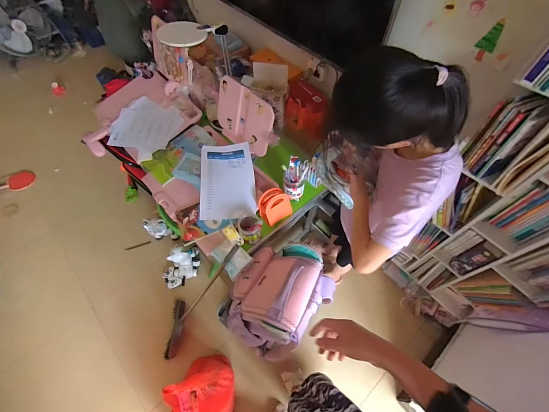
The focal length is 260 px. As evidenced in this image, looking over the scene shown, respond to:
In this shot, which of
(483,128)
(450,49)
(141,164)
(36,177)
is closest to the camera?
(483,128)

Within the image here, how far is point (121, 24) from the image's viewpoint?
1.65 metres

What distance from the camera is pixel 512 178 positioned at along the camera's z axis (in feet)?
2.22

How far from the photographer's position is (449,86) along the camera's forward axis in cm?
43.8

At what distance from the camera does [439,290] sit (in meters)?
1.22

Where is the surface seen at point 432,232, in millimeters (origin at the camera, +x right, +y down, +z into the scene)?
(618, 103, 1030)

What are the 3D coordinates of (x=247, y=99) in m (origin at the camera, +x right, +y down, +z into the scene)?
(-0.095, -0.374, 0.929)

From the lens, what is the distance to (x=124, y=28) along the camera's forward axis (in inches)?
65.29

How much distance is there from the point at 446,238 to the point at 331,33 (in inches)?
54.42

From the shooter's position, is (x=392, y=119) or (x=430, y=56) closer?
(x=392, y=119)

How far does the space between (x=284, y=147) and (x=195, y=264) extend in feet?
2.69

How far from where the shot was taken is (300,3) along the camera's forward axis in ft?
4.91

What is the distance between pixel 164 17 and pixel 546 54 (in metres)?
2.07

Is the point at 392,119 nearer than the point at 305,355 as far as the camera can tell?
Yes

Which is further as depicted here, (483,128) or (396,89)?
(483,128)

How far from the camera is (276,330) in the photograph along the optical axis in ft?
2.34

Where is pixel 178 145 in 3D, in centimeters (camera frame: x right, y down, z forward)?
(-43.9, -27.7, 119.9)

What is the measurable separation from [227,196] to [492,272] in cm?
99.3

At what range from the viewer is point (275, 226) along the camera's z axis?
1024 mm

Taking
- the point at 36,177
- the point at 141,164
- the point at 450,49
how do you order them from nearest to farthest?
the point at 450,49 → the point at 141,164 → the point at 36,177

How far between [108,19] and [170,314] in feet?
5.95

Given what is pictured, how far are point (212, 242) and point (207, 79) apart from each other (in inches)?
38.82

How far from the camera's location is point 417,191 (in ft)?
1.76
